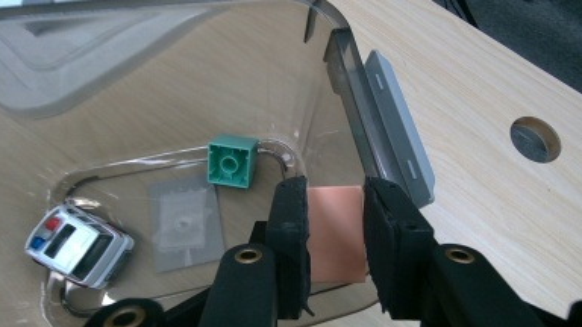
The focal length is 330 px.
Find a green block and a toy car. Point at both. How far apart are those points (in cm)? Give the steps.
Green block: at (234, 161), depth ≈ 25.4 cm
Toy car: at (79, 247), depth ≈ 19.9 cm
Offset across the image ≈ 9.9 cm
Depth offset = 25.4 − 19.9 = 5.5 cm
Straight-line distance = √(offset across the image² + depth offset²) = √(9.9² + 5.5²) = 11.3 cm
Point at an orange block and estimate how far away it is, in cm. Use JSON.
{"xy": [337, 235], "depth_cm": 10.8}
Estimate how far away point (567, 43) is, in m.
1.271
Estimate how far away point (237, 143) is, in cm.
25.2
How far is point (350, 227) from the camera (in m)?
0.108
